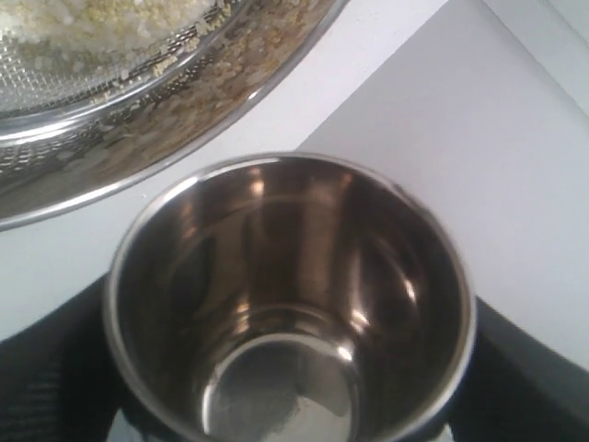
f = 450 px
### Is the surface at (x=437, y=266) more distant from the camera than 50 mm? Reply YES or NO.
YES

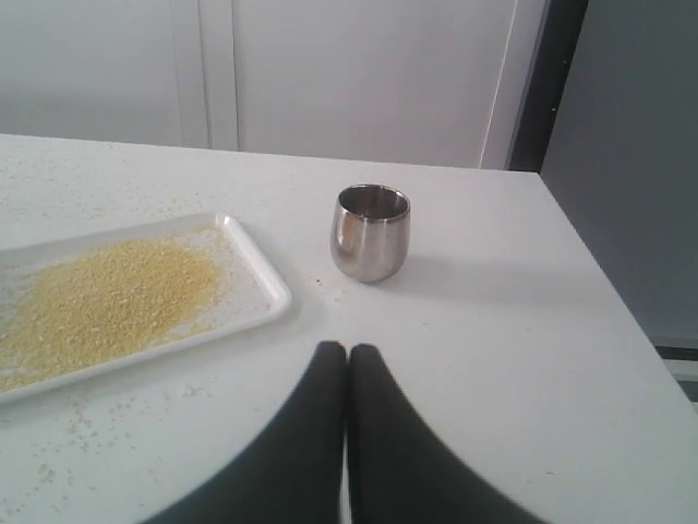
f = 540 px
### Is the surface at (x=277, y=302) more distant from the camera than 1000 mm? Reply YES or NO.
NO

